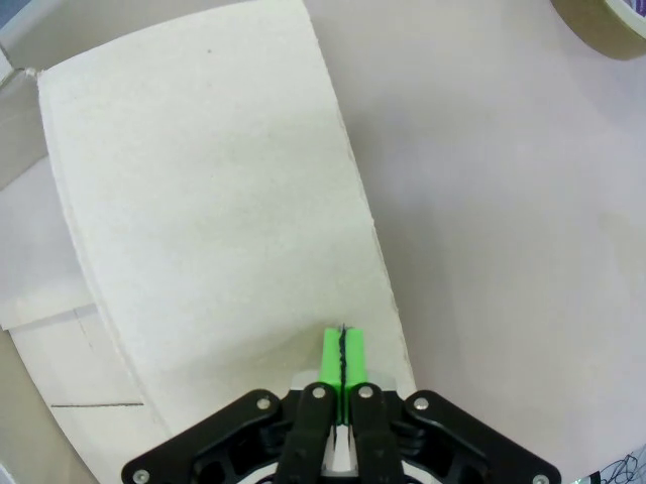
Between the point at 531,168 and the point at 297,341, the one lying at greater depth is the point at 531,168.
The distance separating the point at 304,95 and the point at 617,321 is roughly 28.0 cm.
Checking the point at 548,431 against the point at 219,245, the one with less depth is the point at 219,245.
